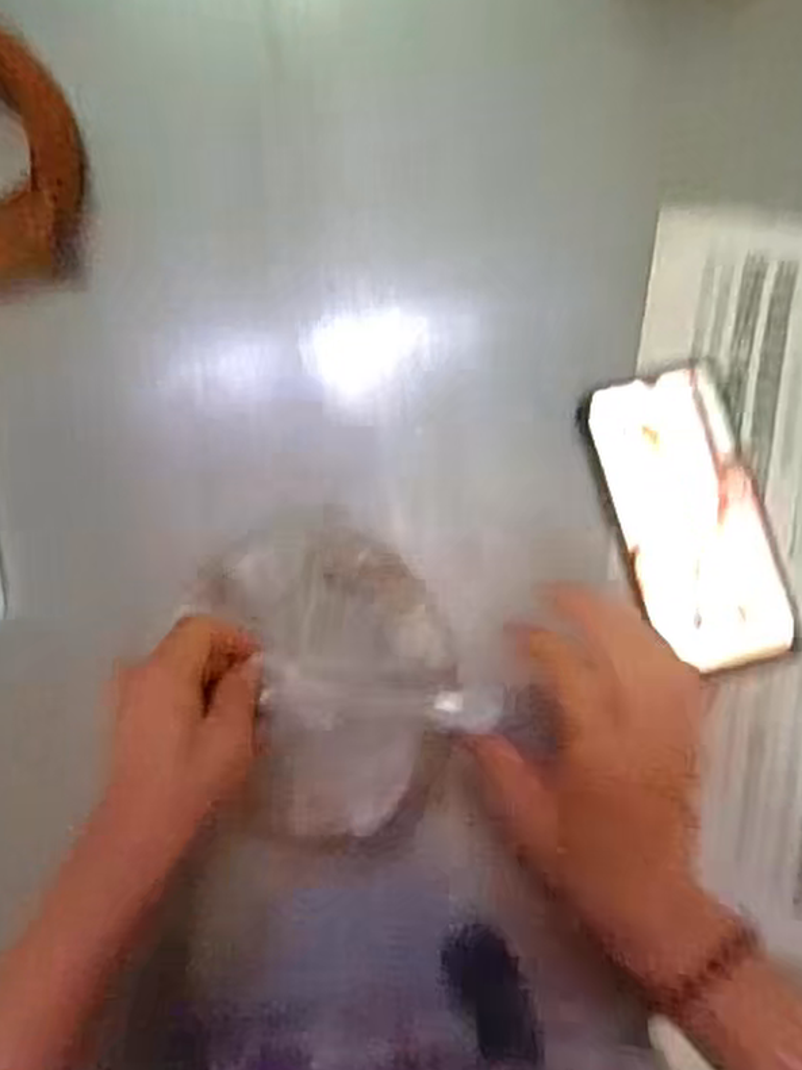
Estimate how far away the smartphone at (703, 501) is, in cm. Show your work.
Edge pixels: (636, 375), (736, 673)
Real span across the view: about 16.9 cm
Span in pixels = sqrt((736 - 636)^2 + (673 - 375)^2) = 314 px
Focal length: about 970 px
Depth = focal length * real span / span in pixels = 970 * 16.9 / 314 = 52.2 cm
